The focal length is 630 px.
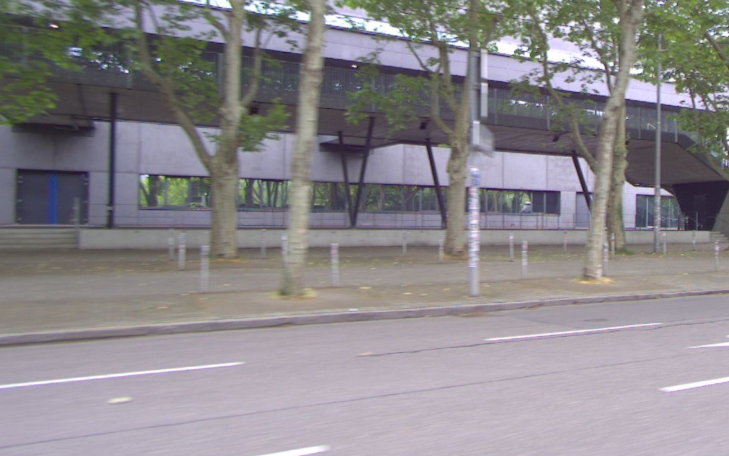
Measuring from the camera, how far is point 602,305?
10.7 m

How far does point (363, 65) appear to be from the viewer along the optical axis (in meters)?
21.9

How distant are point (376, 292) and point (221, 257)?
707 centimetres

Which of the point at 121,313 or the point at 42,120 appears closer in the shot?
the point at 121,313

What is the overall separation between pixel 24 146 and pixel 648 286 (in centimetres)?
3067

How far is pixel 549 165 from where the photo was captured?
4449cm

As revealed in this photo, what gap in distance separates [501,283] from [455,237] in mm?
7321

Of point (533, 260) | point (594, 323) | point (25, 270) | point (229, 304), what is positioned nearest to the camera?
point (594, 323)

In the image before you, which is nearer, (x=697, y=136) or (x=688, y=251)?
(x=688, y=251)

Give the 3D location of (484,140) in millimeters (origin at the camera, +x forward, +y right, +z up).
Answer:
(13053, 2539, 1756)

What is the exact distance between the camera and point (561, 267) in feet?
55.2

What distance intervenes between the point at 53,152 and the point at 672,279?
30.2 meters

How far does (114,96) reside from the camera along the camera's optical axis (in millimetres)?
26379

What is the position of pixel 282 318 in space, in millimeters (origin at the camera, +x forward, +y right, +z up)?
(10245, -1240, -1346)

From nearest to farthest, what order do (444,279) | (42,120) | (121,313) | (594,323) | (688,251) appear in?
(594,323), (121,313), (444,279), (688,251), (42,120)

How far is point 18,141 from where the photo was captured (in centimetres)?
3338

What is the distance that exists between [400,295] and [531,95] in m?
20.3

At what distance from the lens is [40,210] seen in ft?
111

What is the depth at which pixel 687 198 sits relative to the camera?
129ft

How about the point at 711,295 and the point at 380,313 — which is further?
the point at 711,295

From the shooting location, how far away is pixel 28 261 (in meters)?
17.2

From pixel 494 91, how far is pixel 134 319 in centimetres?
2244

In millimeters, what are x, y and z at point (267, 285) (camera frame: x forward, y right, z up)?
(13005, -1853, -1074)
